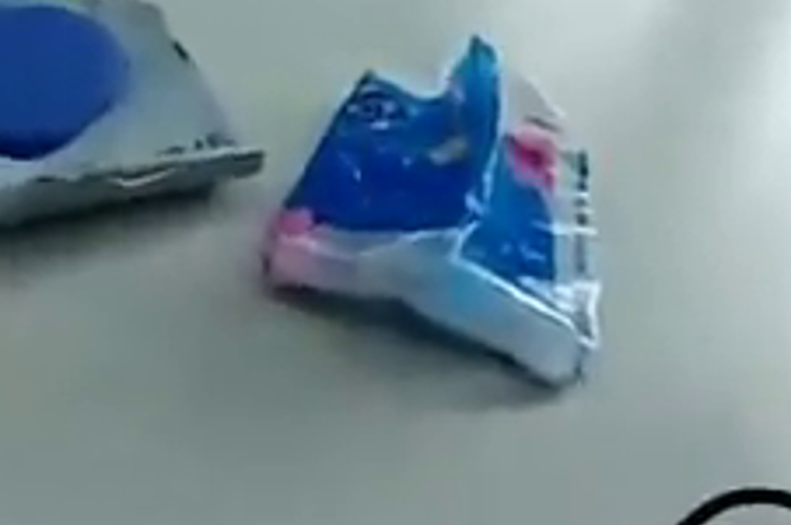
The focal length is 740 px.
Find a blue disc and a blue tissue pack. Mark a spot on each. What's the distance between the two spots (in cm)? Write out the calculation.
Blue disc: pixel (29, 71), depth ≈ 26.9 cm
Blue tissue pack: pixel (481, 159), depth ≈ 24.7 cm
Gap in the image plane ≈ 17.9 cm
Depth gap = 26.9 - 24.7 = 2.2 cm
Straight-line distance = √(gap in the image plane² + depth gap²) = √(17.9² + 2.2²) = 18.0 cm
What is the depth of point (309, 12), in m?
0.379
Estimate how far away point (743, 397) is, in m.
0.235
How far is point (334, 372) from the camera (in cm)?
20.9
